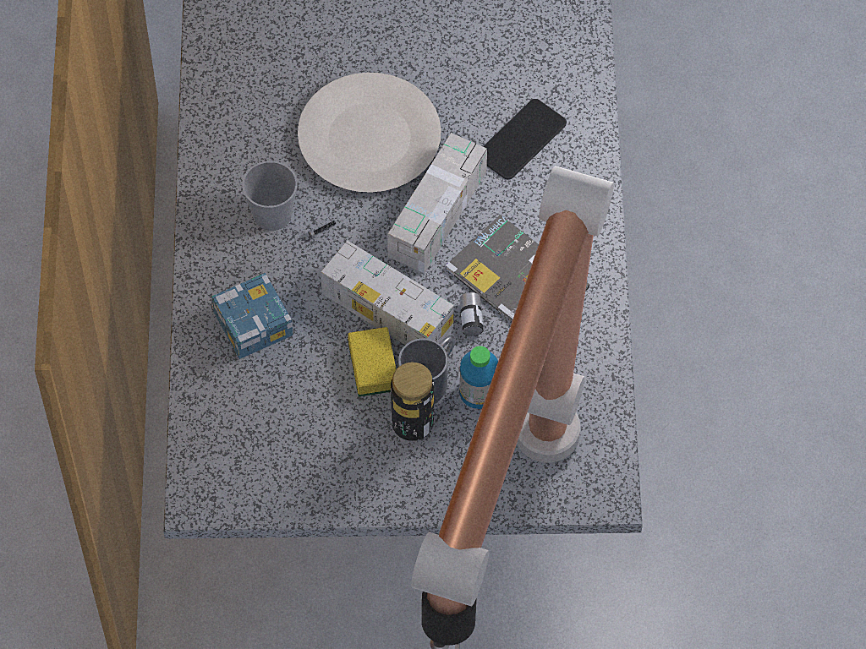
the plate near x=369, y=132 camera depth = 4.4m.
closer to viewer the bottle near x=476, y=376 vs the spot at pixel x=765, y=473 = The bottle near x=476, y=376.
distance the bottle near x=476, y=376 to the box near x=252, y=315 = 0.4m.
depth at the sponge near x=372, y=361 = 4.2m.
the spot at pixel x=638, y=332 camera range = 5.0m.
depth reading for the box near x=252, y=315 = 4.2m.
the spot at pixel x=123, y=80 observed depth = 4.6m.
